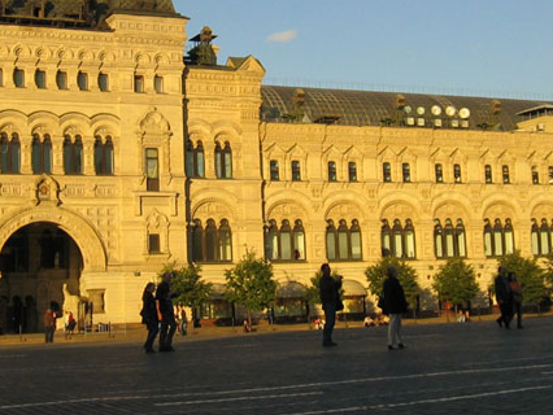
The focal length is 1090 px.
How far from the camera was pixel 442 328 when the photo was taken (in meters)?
41.6

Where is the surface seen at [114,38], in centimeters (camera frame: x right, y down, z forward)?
(-954, -999, 6392)

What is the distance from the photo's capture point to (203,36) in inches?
2823

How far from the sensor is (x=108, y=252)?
63.0 metres

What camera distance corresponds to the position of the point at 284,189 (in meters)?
72.2

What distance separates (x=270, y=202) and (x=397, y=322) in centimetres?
4499

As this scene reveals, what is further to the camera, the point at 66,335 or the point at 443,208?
the point at 443,208

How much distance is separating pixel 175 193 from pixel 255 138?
291 inches

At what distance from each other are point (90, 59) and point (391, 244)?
25.3m

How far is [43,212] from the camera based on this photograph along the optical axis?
61600 millimetres

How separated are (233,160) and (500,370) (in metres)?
49.4

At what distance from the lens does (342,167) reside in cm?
7496

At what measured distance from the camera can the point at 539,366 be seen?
21214mm

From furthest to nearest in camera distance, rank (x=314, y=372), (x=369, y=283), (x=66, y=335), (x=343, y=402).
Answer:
1. (x=369, y=283)
2. (x=66, y=335)
3. (x=314, y=372)
4. (x=343, y=402)

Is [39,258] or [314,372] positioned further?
[39,258]

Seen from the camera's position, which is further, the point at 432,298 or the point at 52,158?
the point at 432,298

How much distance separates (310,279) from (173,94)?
15.6 meters

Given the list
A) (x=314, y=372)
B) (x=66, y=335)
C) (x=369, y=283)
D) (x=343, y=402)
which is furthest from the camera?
(x=369, y=283)

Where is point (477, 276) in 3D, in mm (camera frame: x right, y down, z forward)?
(14120, 4856, 77861)

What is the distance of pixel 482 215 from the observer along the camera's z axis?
3146 inches

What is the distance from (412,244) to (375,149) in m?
7.17

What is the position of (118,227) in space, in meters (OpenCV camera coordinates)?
(-9.14, 1.16, 63.43)

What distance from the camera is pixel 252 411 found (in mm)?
15601
